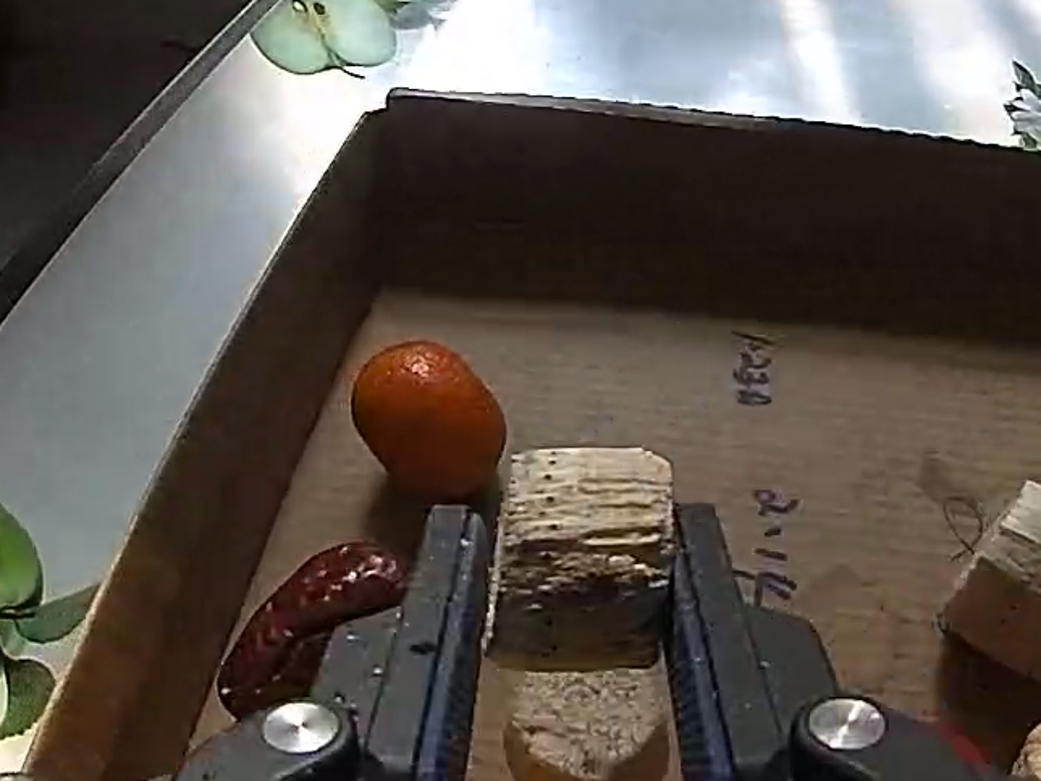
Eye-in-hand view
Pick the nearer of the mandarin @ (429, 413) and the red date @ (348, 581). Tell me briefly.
The red date is nearer.

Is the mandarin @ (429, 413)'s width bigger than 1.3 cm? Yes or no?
Yes

